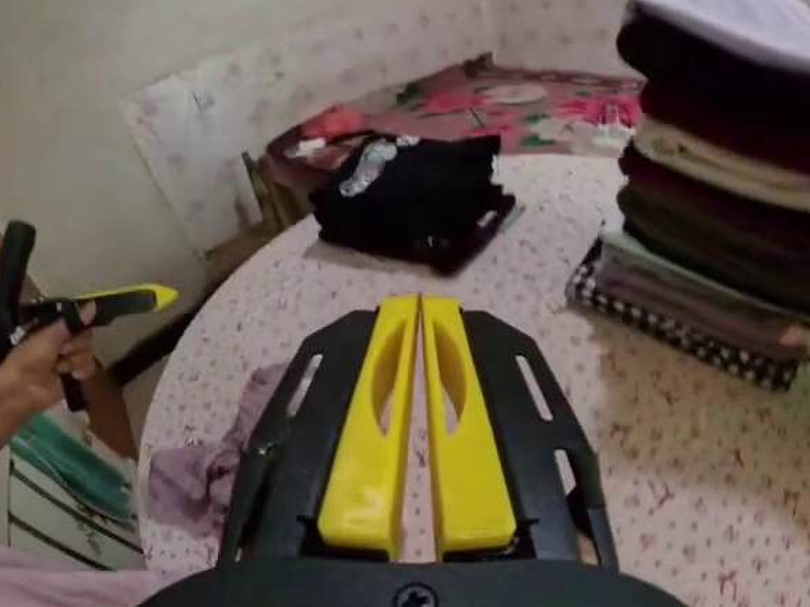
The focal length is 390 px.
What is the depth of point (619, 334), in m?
0.515
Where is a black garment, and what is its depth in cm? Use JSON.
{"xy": [419, 201], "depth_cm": 66.7}
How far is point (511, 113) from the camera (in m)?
1.668
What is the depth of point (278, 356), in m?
0.636
